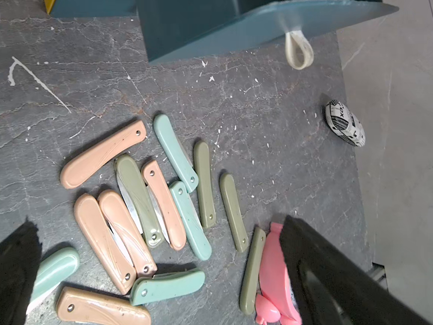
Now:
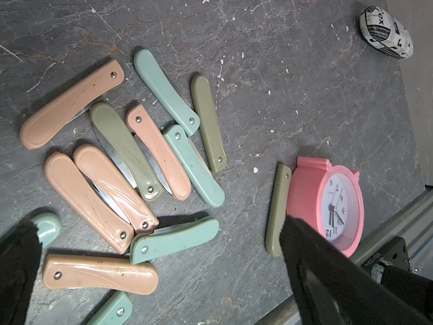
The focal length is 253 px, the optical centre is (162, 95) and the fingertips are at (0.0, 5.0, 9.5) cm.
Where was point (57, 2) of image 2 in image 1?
[103, 67]
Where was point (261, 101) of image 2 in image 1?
[246, 169]
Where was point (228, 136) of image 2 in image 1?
[218, 196]
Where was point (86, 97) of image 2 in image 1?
[115, 149]
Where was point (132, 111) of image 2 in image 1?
[148, 166]
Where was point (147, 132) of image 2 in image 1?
[157, 185]
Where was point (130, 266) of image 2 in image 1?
[130, 306]
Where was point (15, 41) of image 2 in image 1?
[68, 95]
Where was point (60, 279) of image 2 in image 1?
[72, 311]
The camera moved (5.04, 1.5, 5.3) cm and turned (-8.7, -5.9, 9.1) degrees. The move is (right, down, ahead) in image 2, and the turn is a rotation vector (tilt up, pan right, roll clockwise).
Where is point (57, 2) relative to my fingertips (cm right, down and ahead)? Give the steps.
In image 1: (103, 67)
Lens distortion: small
With the camera's turn undone = (103, 67) rotated by (8.7, 5.9, -9.1) degrees = (122, 36)
Disparity in x = 122 - 57 = 65 px
Pixels from centre = 122 - 162 = -40 px
Depth = (focal length × move right - pixels from centre × move ahead) / disparity = (253 × 5.04 - (-40) × 5.3) / 65 = (1275.12 - (-212)) / 65 = 1487.12 / 65 = 22.9 cm
Right of the camera ≈ -9.6 cm
Down from the camera ≈ -7.9 cm
Offset = (right, down, depth) - fingertips = (-9.6, -7.9, 22.9) - (0.0, 5.0, 9.5) = (-9.6, -12.9, 13.4) cm
Between the fingers? no
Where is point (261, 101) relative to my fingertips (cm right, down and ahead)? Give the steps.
In image 1: (246, 169)
Lens distortion: small
With the camera's turn undone = (246, 169) rotated by (8.7, 5.9, -9.1) degrees = (281, 115)
Disparity in x = 281 - 261 = 20 px
Pixels from centre = 281 - 162 = 119 px
Depth = (focal length × move right - pixels from centre × move ahead) / disparity = (253 × 5.04 - 119 × 5.3) / 20 = (1275.12 - 630.7) / 20 = 644.42 / 20 = 32.2 cm
Right of the camera = (x - centre x) × depth / focal length = (261 - 162) × 32.2 / 253 = 12.6 cm
Down from the camera = (y - centre y) × depth / focal length = (101 - 95) × 32.2 / 253 = 0.8 cm
Offset = (right, down, depth) - fingertips = (12.6, 0.8, 32.2) - (0.0, 5.0, 9.5) = (12.6, -4.2, 22.7) cm
Between the fingers? no
